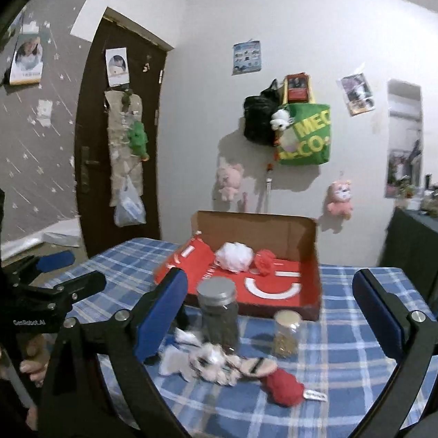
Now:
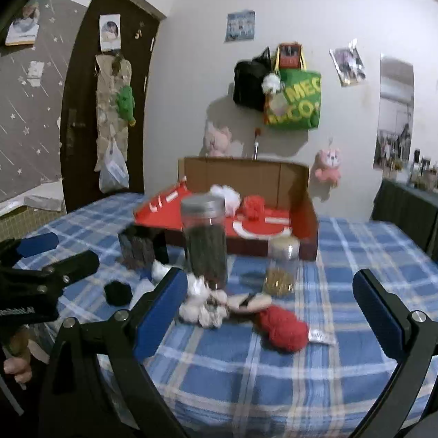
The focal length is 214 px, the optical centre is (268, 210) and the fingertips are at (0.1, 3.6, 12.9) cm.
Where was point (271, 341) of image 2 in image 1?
[274, 399]
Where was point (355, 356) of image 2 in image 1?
[342, 409]
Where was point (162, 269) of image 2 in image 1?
[183, 334]
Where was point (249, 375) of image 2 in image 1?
[255, 423]
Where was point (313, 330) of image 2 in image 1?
[308, 390]
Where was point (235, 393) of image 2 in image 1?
[244, 435]
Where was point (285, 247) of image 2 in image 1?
[289, 325]
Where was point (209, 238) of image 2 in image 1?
[223, 319]
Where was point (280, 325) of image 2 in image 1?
[281, 387]
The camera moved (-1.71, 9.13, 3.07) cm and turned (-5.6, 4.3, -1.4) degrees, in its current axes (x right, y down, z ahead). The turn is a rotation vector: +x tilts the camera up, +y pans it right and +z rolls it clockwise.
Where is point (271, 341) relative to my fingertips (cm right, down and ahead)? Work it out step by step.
Same point in image 1: (274, 399)
Lens distortion: too large to triangulate
Depth by eye ≈ 18.6 cm
Right of the camera ≈ 0.3 cm
Down from the camera ≈ 13.1 cm
From the fingertips = (right, down, depth) - fingertips = (0.3, 13.1, 18.6) - (0.1, 3.6, 12.9) = (0.2, 9.5, 5.7) cm
Between the fingers? no
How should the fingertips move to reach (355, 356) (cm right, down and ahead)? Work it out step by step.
Same point in image 1: (342, 409)
Lens distortion: too large to triangulate
Depth by eye ≈ 17.8 cm
Right of the camera ≈ 9.4 cm
Down from the camera ≈ 15.7 cm
From the fingertips = (right, down, depth) - fingertips = (9.4, 15.7, 17.8) - (0.1, 3.6, 12.9) = (9.3, 12.1, 4.9) cm
Between the fingers? no
